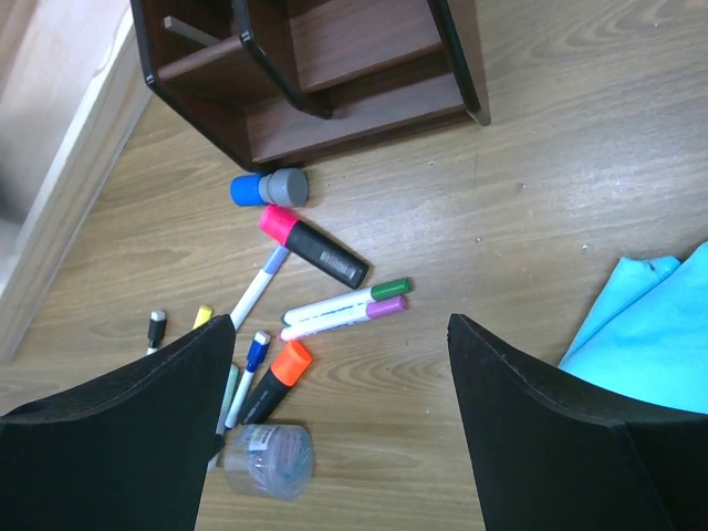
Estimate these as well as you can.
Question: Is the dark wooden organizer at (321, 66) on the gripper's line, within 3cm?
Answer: yep

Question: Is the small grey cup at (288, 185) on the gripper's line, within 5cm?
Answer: nope

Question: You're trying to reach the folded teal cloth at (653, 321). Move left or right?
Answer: Measured against the claw, the folded teal cloth at (653, 321) lies right.

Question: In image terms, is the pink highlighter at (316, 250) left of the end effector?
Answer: yep

